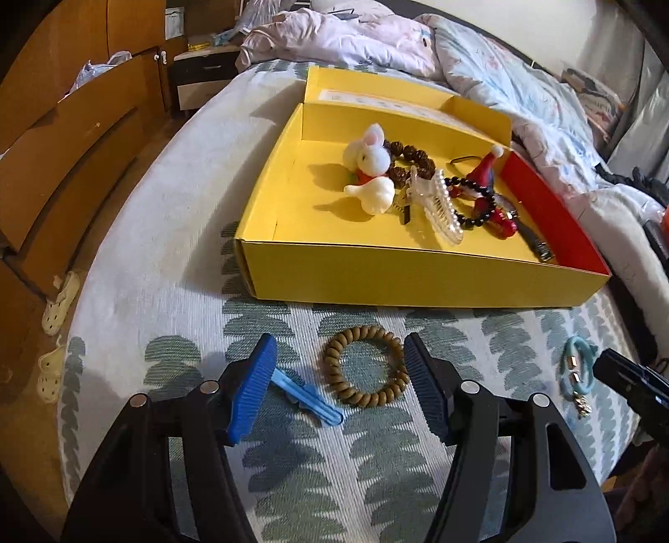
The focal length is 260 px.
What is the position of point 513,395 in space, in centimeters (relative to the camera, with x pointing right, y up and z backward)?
(13.8, -9.6, -14.9)

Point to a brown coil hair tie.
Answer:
[365,371]

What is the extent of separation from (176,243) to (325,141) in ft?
0.76

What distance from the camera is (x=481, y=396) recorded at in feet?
0.22

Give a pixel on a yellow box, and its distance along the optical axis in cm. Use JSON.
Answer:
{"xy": [418, 280], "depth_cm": 14.6}

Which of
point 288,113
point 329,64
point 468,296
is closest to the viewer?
point 468,296

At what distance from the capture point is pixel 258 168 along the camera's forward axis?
0.794ft

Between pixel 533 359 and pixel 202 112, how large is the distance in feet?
1.93

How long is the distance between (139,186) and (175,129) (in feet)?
4.19

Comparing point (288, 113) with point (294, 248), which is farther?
point (288, 113)

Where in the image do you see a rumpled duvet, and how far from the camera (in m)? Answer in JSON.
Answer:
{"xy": [523, 92], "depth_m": 0.745}

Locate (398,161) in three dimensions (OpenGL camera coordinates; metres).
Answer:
(0.078, 0.138, -0.295)

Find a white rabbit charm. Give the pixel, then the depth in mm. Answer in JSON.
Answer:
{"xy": [370, 156], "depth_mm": 211}

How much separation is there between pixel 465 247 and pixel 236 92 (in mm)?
511

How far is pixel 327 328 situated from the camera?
0.17 meters

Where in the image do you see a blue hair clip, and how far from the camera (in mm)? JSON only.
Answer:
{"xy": [307, 397], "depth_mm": 135}

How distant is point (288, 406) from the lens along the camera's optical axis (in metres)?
0.14

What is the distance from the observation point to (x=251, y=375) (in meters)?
0.08

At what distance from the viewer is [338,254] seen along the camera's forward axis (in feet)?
0.42

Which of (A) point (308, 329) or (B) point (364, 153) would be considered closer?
(A) point (308, 329)

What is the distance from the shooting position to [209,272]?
17.3cm

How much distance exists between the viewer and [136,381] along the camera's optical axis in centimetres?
12.0
